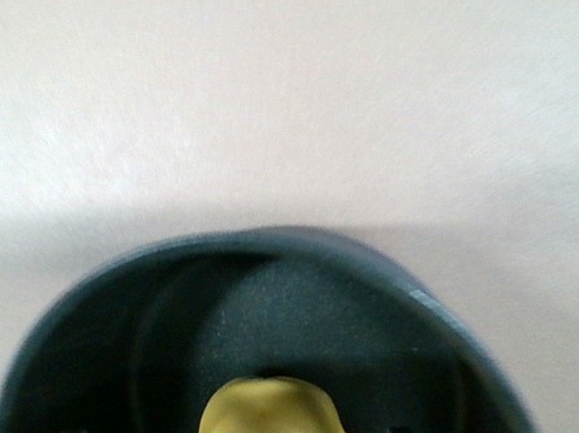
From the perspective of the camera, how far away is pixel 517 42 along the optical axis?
200 millimetres

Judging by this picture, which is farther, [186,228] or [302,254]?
[186,228]

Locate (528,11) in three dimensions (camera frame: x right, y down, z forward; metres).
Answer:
(0.091, -0.078, 0.199)

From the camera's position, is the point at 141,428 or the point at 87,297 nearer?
the point at 87,297

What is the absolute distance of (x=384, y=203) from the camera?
212mm

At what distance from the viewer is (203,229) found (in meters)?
0.225

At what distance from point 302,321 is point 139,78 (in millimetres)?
129

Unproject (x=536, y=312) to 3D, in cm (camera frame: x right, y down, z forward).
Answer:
(10.0, 3.9, 20.5)

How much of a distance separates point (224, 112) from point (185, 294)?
8.1 cm

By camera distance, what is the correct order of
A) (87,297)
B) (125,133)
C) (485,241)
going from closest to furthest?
(87,297) < (485,241) < (125,133)

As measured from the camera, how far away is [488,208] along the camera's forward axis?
0.674ft

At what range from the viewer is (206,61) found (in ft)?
0.723

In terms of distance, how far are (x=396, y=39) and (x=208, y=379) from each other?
0.167 metres

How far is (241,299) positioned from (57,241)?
0.311ft

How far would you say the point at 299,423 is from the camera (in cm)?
17.3

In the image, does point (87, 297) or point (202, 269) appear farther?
point (202, 269)

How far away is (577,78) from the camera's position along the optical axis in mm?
198

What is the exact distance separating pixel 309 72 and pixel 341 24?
23 millimetres

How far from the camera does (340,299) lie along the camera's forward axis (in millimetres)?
213

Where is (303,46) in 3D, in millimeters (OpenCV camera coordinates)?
(6, -70, 214)

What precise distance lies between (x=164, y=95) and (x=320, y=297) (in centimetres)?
11.2

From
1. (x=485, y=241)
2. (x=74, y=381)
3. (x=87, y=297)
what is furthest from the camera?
(x=485, y=241)

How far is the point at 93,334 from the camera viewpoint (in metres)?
0.186
